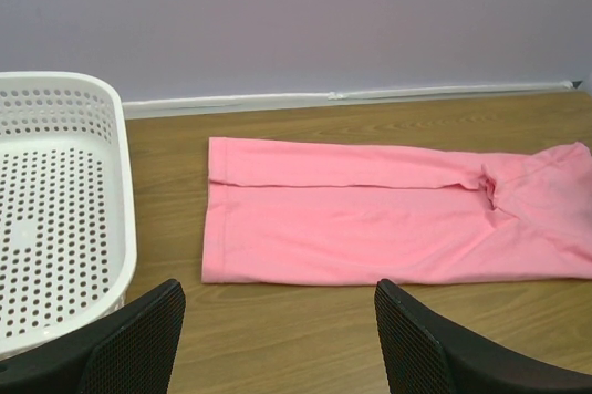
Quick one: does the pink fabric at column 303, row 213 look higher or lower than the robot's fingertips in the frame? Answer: higher
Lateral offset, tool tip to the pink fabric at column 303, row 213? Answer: right 0.017 m
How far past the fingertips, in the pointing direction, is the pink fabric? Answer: 0.280 m
